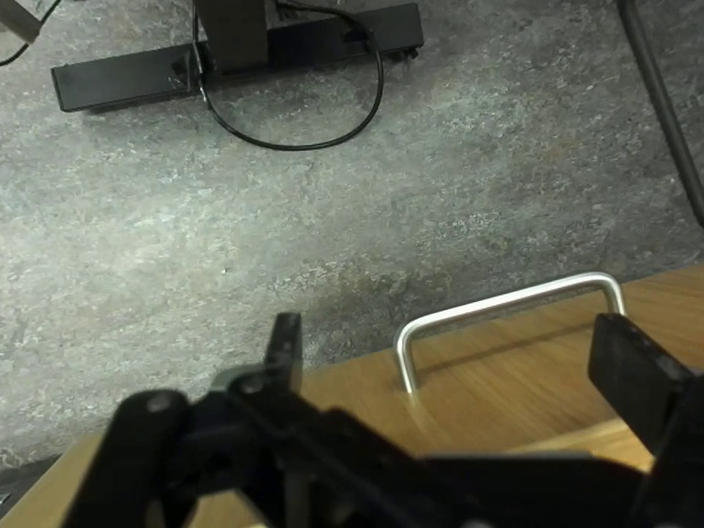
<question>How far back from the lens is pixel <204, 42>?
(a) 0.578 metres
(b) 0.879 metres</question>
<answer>b</answer>
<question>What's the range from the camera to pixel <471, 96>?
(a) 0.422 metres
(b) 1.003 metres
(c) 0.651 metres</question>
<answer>b</answer>
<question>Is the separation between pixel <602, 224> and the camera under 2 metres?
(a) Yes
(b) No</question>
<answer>a</answer>
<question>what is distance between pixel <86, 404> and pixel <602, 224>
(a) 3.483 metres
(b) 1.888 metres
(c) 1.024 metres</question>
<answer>c</answer>
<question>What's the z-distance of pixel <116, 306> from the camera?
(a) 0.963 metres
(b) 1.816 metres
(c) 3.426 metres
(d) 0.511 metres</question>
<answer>a</answer>
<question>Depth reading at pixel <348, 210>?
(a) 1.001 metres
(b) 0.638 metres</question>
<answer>a</answer>
